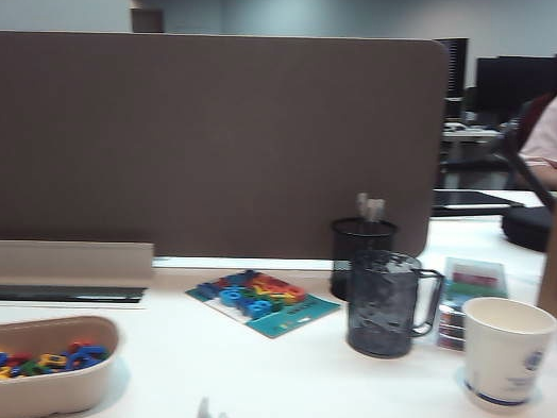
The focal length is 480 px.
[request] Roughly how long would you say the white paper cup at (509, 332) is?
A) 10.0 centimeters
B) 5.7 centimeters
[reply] A)
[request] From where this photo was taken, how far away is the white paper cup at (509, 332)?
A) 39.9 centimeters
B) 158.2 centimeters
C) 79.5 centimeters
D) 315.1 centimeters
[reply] A)
